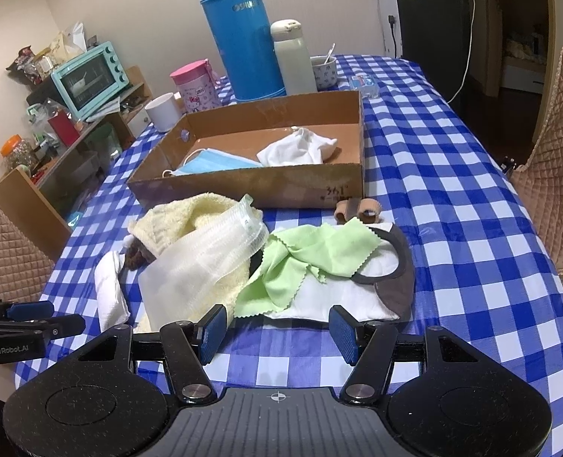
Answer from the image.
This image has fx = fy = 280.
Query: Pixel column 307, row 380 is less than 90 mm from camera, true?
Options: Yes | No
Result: No
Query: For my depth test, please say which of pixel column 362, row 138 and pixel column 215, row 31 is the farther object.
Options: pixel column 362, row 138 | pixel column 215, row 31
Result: pixel column 215, row 31
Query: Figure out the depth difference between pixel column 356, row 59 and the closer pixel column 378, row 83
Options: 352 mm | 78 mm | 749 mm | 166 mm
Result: 166 mm
